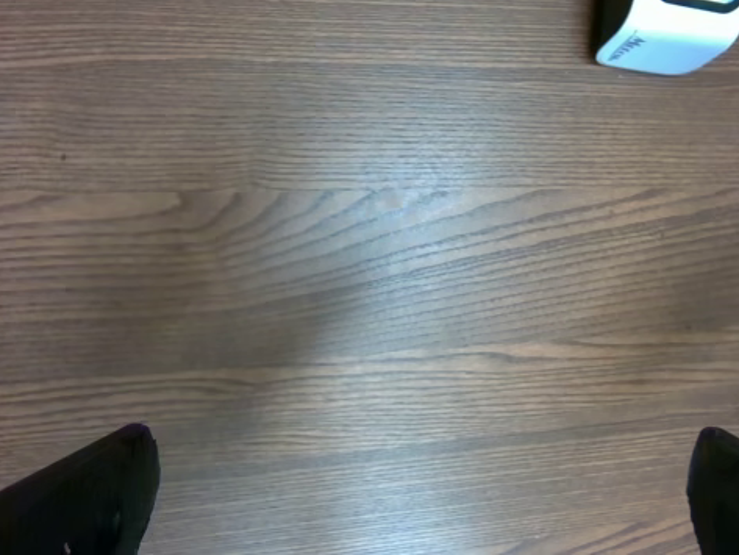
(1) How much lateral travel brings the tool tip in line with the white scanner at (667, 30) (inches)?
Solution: From here, 6.7 inches to the right.
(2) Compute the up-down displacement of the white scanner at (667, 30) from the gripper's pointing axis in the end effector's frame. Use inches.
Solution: Jog 2.8 inches up.
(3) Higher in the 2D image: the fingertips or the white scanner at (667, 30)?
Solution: In the 2D image, the white scanner at (667, 30) appears higher than the fingertips.
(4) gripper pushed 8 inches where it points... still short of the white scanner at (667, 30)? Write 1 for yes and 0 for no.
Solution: 1
